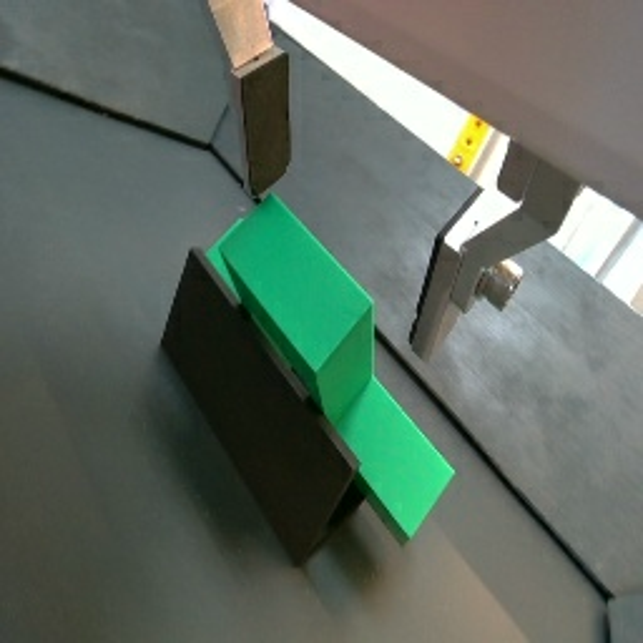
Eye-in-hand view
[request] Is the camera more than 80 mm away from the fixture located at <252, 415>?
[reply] Yes
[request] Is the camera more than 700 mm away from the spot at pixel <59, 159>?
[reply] No
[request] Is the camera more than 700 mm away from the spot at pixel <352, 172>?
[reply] No
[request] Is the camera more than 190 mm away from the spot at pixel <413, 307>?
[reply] Yes
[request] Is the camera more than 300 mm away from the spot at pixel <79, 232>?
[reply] No
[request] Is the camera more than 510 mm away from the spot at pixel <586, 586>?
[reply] No
